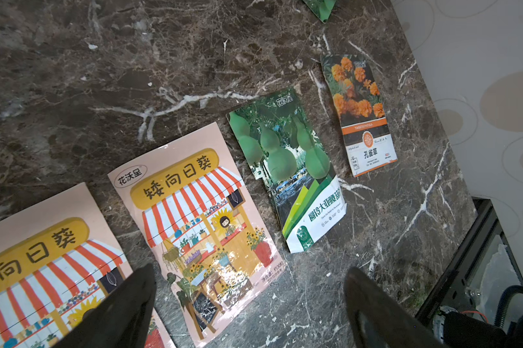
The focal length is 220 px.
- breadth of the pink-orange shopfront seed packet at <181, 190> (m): 0.11
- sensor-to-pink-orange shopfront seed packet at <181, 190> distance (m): 0.21
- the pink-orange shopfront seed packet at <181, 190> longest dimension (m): 0.17
